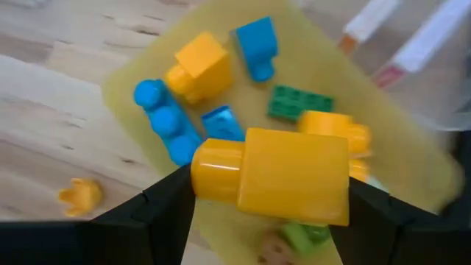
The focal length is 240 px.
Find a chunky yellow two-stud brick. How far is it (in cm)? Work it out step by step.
Location: (199, 77)
Edge pixels: (173, 92), (226, 51)
Size in pixels = √((226 - 173)² + (92 - 51)²) = 67 px
Actual size ≈ 6.1 cm
Depth = focal length × actual size / size in pixels = 240 × 6.1 / 67 = 21.9 cm
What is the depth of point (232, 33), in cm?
28.6
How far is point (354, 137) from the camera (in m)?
0.20
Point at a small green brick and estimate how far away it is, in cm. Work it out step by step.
Location: (291, 100)
Edge pixels: (297, 118), (304, 91)
Size in pixels = √((304 - 297)² + (118 - 91)²) = 28 px
Actual size ≈ 2.8 cm
Depth = focal length × actual size / size in pixels = 240 × 2.8 / 28 = 24.0 cm
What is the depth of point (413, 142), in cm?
24.9
